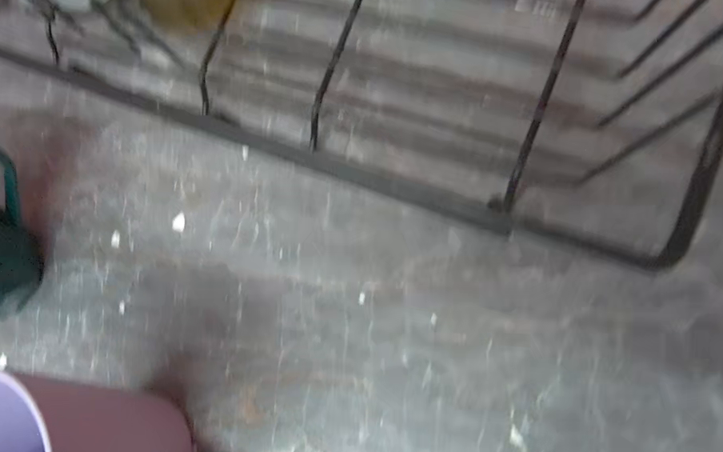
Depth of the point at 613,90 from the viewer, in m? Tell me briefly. The depth of the point at 613,90 is 0.299 m.
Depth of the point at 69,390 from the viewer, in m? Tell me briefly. The depth of the point at 69,390 is 0.214 m.
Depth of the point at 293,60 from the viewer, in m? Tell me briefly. The depth of the point at 293,60 is 0.339 m.
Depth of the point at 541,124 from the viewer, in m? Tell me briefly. The depth of the point at 541,124 is 0.302 m.
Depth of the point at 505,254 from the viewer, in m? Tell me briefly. The depth of the point at 505,254 is 0.290 m.
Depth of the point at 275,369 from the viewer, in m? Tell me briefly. The depth of the point at 275,369 is 0.298 m.
